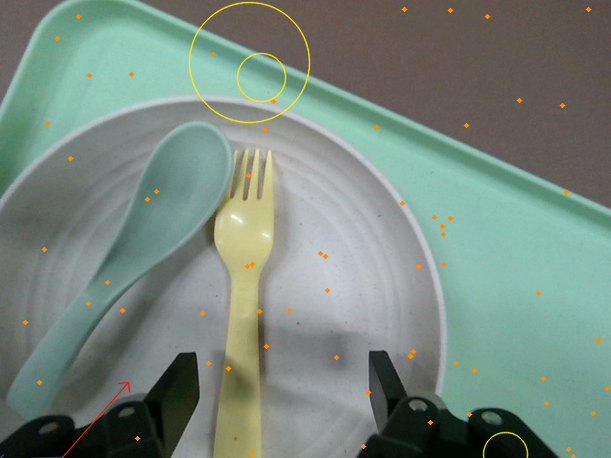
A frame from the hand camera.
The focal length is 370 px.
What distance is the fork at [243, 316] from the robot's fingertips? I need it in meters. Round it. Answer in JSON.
{"value_m": 0.03}
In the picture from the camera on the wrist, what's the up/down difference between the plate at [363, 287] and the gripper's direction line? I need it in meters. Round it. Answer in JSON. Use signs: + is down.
{"down_m": -0.03}
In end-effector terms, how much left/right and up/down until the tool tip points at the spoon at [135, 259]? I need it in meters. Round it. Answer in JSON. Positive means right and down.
{"right_m": -0.06, "down_m": -0.05}
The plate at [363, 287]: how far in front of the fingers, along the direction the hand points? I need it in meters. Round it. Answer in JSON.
{"value_m": 0.01}
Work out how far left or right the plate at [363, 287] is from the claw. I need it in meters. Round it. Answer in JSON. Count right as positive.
{"right_m": 0.04}
